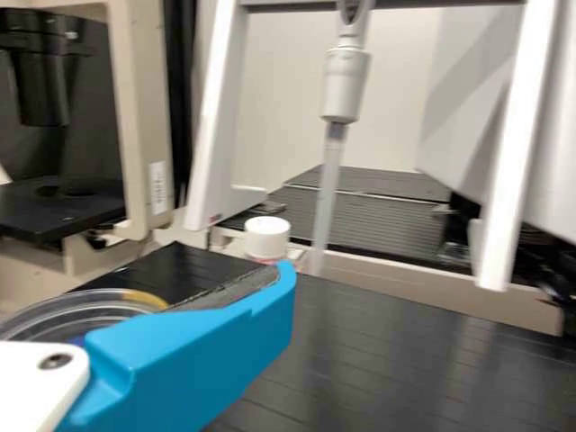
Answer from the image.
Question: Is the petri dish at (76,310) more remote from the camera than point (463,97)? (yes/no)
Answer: no

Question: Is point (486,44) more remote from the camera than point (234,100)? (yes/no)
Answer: no

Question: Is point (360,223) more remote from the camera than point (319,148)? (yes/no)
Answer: no

